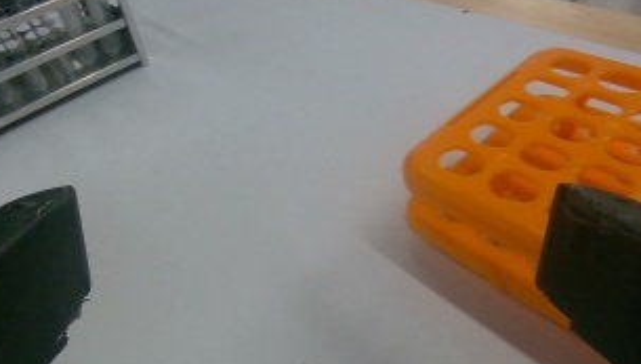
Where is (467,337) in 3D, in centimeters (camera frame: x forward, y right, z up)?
(18.6, 5.9, -6.3)

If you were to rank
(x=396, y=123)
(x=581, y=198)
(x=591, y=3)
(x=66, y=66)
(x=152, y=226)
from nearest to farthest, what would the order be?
1. (x=581, y=198)
2. (x=152, y=226)
3. (x=396, y=123)
4. (x=66, y=66)
5. (x=591, y=3)

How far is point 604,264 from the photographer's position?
0.249ft

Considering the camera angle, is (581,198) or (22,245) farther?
(581,198)

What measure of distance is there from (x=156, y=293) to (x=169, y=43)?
27.1 centimetres

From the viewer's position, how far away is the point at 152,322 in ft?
0.65

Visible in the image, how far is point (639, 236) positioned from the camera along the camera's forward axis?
0.07m

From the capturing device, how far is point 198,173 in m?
0.27

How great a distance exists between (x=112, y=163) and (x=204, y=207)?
83 mm

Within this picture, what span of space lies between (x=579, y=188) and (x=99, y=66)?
36.6 cm

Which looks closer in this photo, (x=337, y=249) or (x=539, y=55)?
(x=337, y=249)

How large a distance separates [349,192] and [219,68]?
0.582 feet

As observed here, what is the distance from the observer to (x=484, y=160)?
19.2cm

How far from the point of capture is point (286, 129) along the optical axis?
29.9 cm

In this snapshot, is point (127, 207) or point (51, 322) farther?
point (127, 207)

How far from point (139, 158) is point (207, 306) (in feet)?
0.42

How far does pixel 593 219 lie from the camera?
0.08m

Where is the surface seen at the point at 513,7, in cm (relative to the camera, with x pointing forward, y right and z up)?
(43.8, 17.4, 15.8)

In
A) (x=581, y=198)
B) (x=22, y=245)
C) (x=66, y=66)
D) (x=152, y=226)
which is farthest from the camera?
(x=66, y=66)

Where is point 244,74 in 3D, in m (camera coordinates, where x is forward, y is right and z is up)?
(0.354, -0.059, 0.083)

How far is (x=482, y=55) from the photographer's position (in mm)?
344

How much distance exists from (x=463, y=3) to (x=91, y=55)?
1.115ft

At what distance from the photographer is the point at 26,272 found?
60mm
